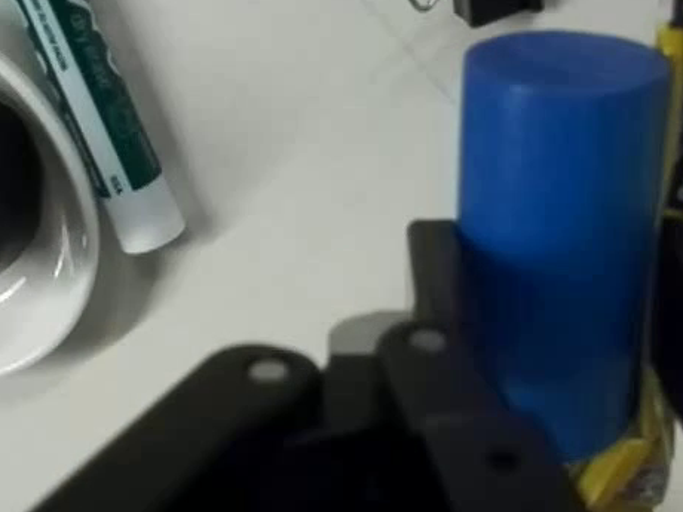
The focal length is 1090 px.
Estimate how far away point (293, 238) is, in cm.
30.0
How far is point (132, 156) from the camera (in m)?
0.281
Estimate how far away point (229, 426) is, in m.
0.109
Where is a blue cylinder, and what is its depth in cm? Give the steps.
Position in the image: (563, 89)
Opposite edges: (460, 234), (652, 254)
Span in pixels = sqrt((652 - 460)**2 + (254 - 234)**2) = 193 px
Physical span ~ 2.7 cm
Depth = focal length * physical span / span in pixels = 1090 * 2.7 / 193 = 15.2 cm
